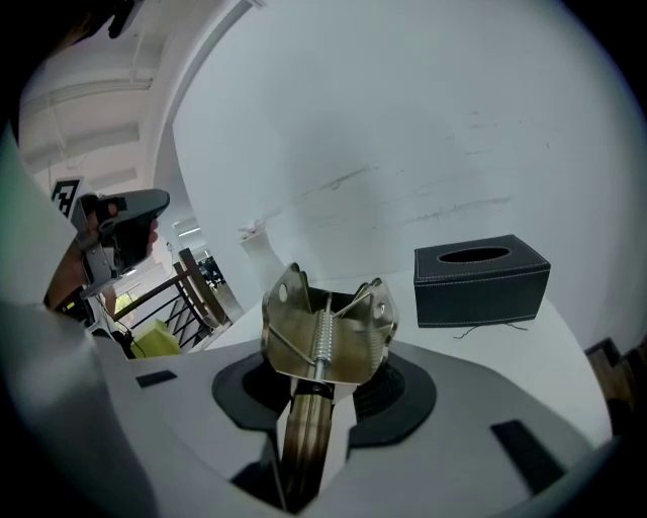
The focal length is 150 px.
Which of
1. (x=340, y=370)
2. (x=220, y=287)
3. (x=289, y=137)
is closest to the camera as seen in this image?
(x=340, y=370)

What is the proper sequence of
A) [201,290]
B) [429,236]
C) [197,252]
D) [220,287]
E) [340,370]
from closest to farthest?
[340,370] < [429,236] < [201,290] < [197,252] < [220,287]

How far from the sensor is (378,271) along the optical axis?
1.395 feet

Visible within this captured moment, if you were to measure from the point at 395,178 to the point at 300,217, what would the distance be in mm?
295

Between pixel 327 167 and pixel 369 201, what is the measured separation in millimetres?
147

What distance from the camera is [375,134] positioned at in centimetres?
28.6

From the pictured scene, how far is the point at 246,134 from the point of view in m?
0.427

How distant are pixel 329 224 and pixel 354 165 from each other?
174mm

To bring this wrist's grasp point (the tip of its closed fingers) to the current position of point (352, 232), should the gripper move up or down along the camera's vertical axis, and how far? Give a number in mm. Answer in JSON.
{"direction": "up", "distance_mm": 126}

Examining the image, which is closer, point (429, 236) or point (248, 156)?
point (429, 236)

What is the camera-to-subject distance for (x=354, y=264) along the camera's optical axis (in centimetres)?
45.3

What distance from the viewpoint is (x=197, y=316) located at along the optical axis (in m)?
1.634

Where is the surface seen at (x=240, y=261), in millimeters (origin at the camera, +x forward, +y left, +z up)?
(762, 460, -16)

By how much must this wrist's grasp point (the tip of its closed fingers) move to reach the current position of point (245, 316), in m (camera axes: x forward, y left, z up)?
(0.376, 0.274, -0.150)

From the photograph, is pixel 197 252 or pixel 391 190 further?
pixel 197 252

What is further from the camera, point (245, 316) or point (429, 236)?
point (245, 316)

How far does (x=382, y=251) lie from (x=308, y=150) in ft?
1.134

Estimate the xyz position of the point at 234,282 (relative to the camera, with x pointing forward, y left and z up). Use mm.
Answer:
(911, 600, -160)

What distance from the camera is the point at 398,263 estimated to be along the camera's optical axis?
0.388 m

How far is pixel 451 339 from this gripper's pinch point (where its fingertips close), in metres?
0.211

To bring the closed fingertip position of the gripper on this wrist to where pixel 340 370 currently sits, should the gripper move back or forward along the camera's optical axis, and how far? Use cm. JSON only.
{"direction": "back", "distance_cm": 2.7}

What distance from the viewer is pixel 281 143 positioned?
39.3 cm

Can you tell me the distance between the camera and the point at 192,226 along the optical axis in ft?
12.715

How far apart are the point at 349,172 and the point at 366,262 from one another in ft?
0.817

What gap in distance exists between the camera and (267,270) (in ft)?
1.204

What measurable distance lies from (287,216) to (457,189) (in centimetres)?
48.1

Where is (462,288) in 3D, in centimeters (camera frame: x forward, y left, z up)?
(15.5, -17.6, -3.9)
